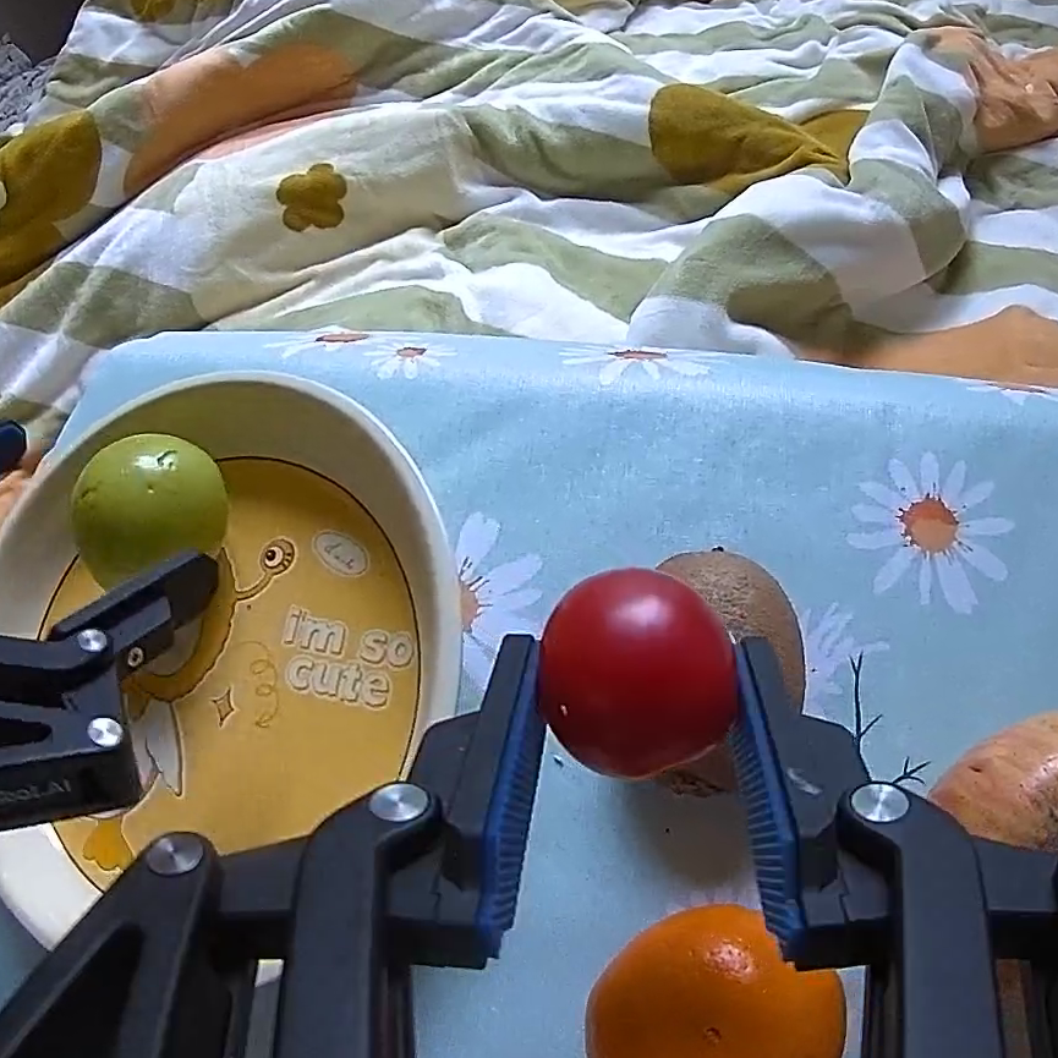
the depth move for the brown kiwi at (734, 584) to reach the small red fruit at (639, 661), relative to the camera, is closer
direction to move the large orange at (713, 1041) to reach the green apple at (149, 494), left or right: left
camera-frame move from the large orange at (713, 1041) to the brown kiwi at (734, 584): 0.010 m to the right, 0.084 m up and 0.069 m forward
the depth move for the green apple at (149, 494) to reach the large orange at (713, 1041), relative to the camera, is closer
